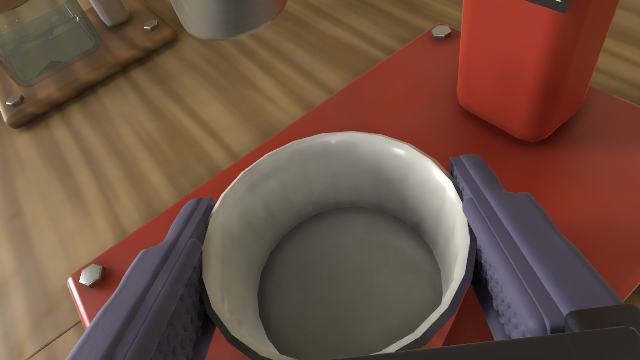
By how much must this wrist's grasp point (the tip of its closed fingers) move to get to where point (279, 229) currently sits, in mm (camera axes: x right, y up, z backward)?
(-21, -9, -19)

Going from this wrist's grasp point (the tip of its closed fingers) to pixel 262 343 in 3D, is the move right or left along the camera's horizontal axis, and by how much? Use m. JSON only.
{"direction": "left", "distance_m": 0.023}

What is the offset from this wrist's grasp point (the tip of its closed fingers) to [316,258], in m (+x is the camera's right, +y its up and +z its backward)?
(-0.006, -0.019, -0.013)

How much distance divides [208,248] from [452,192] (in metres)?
0.077

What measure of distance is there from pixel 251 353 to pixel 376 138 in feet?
0.261

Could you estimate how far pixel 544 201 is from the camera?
18.1 cm

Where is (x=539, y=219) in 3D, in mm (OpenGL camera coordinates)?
(52, -9, -102)

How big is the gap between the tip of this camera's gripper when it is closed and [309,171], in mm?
20

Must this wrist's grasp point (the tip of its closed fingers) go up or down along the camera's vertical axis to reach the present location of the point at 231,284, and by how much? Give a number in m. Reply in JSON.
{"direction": "down", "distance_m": 0.023}

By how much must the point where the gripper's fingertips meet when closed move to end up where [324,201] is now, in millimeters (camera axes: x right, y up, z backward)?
(-3, 2, -22)

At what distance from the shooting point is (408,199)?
158 millimetres

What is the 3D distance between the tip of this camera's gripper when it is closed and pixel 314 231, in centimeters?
2.4

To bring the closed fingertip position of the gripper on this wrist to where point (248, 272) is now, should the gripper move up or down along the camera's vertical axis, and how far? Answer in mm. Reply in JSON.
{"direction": "down", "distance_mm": 23}

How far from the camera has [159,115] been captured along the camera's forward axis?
28.9cm

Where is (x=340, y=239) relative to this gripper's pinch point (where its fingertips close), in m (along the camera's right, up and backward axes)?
(0.003, -0.012, -0.017)

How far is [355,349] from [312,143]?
0.072 m

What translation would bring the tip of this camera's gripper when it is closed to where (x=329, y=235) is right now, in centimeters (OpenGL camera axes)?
(-0.1, -1.1, -1.9)

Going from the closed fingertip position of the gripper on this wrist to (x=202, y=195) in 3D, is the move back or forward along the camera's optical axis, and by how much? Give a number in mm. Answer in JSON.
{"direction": "forward", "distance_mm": 67}

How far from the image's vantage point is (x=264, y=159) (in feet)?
0.501

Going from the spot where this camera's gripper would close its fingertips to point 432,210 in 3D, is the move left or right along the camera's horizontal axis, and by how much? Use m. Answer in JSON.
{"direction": "right", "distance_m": 0.033}
